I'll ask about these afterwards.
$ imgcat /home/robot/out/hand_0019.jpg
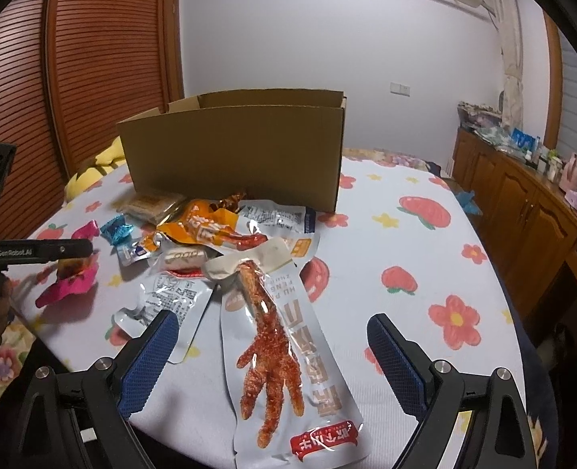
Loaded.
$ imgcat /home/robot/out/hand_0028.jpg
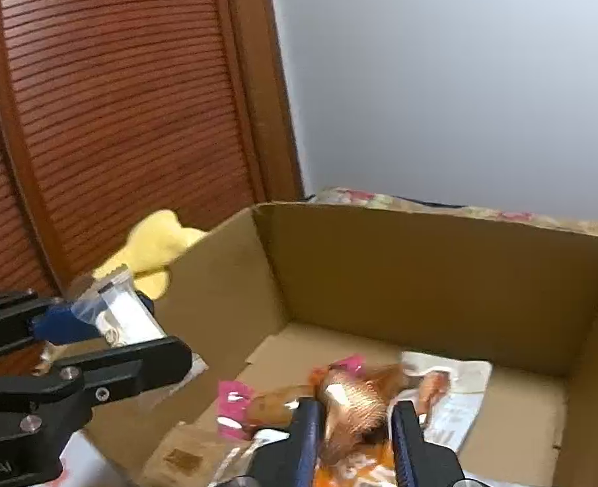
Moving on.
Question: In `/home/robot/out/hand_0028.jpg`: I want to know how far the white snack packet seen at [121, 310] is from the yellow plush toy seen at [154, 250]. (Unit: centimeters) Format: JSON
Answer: {"estimate_cm": 58.1}

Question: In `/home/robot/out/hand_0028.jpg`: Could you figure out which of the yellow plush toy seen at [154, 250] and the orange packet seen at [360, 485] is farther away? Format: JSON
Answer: {"estimate": "yellow plush toy"}

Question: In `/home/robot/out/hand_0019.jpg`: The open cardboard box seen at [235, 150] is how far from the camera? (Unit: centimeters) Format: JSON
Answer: {"estimate_cm": 25.9}

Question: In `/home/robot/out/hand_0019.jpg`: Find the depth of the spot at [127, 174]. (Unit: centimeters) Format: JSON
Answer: {"estimate_cm": 41.5}

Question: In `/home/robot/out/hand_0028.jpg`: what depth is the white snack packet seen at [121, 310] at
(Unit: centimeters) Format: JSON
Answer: {"estimate_cm": 16.6}

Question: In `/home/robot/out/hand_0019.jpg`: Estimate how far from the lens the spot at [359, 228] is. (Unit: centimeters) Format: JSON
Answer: {"estimate_cm": 26.5}

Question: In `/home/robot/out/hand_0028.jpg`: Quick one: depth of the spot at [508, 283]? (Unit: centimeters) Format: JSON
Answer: {"estimate_cm": 25.5}

